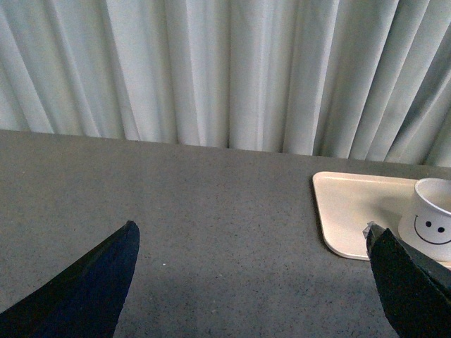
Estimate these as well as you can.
Input: How far in front of the end effector tip, along its axis, is the mug (centimetres)?
Output: 22.3 cm
Input: Is the target, the mug, left or right of where the fingers are?
Output: Right
